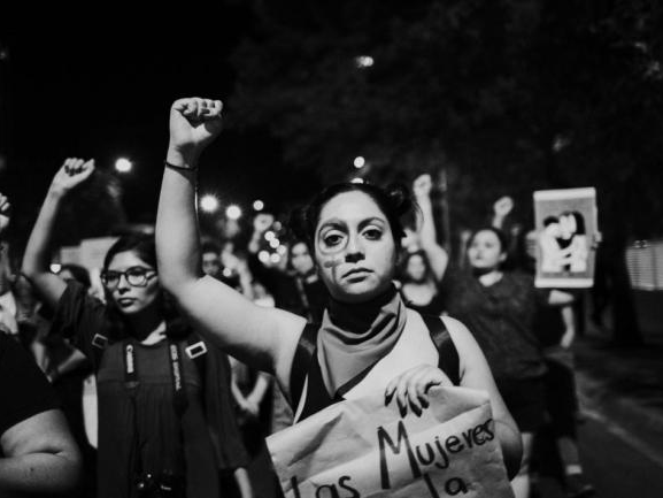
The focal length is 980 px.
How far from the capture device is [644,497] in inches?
278

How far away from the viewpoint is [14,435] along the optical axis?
2.36 metres

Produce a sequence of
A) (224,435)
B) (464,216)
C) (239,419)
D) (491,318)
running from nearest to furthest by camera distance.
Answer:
1. (224,435)
2. (491,318)
3. (239,419)
4. (464,216)

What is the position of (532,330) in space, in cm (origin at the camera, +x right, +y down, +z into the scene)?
(127, 51, 616)

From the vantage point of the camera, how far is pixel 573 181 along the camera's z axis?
53.5ft

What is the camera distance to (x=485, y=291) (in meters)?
6.11

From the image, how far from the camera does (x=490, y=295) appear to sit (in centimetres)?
610

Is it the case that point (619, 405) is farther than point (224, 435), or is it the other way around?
point (619, 405)

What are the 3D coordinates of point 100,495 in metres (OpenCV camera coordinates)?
(-0.90, 0.96, 3.82)

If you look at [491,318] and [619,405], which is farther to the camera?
[619,405]

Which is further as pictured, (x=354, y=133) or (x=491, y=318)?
(x=354, y=133)

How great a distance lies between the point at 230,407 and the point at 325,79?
24.2 m

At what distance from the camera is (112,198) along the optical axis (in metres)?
29.9

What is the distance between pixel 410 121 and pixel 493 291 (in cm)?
1253

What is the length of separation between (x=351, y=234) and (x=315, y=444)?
0.63 meters

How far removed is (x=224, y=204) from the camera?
3.16m

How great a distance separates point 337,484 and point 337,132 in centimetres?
2270

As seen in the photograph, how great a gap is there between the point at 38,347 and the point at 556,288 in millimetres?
4035

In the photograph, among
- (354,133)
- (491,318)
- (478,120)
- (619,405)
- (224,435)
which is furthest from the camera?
(354,133)

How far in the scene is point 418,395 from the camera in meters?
2.44

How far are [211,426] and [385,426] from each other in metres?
1.68

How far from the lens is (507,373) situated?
19.8ft

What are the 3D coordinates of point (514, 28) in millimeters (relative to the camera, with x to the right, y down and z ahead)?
(2730, -3297, 14624)
